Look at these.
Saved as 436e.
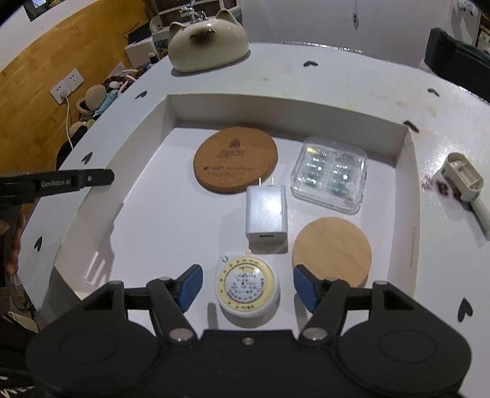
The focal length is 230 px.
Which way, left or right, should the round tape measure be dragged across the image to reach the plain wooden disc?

Right.

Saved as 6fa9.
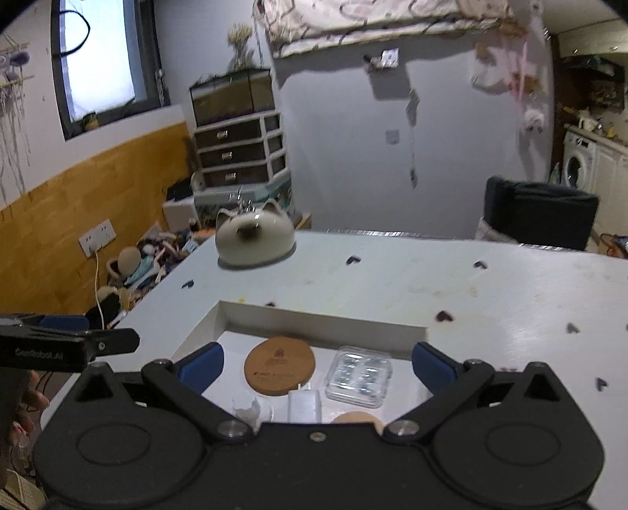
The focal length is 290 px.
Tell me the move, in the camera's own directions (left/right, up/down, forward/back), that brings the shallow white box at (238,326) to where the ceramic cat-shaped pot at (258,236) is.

0.8 cm to the right, 16.1 cm up and 11.8 cm forward.

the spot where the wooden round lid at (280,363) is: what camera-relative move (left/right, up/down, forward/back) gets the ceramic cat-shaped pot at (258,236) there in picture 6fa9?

7.1 cm to the right, 19.5 cm down and 20.0 cm back.

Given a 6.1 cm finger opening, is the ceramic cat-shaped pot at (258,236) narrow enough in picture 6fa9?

No.

